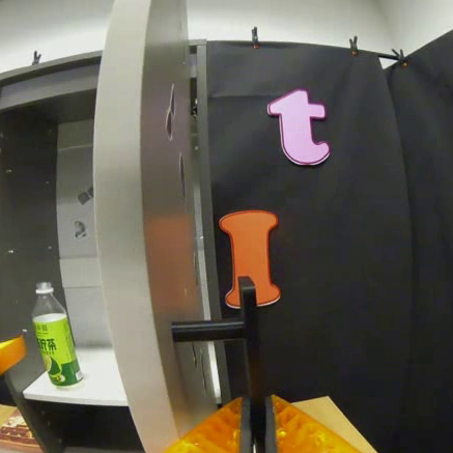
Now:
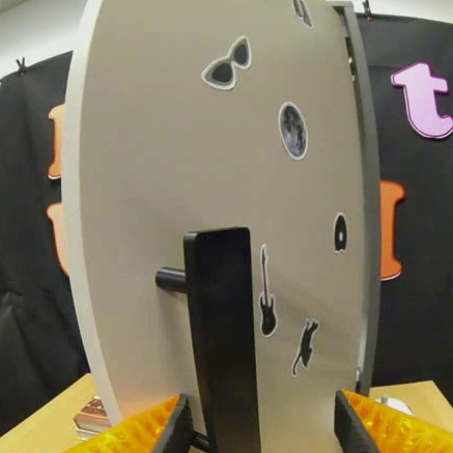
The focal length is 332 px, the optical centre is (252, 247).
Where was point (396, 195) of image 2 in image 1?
[269, 224]
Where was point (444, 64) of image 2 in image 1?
[324, 90]
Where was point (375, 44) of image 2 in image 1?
[256, 73]
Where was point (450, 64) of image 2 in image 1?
[330, 89]
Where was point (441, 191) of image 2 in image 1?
[315, 216]
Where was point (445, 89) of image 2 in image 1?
[322, 115]
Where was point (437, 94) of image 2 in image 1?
[314, 121]
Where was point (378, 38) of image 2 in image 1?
[260, 67]
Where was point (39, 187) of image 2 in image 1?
out of view
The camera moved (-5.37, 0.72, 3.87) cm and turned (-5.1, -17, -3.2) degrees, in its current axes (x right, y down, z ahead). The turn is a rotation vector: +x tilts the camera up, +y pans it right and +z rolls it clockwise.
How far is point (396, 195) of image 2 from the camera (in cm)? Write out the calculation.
In image 1: (269, 224)
Lens distortion: too large to triangulate
Estimated depth ≈ 69.4 cm
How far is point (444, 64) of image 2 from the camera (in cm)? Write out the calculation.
In image 1: (324, 90)
Lens distortion: too large to triangulate
Estimated depth ≈ 63.7 cm
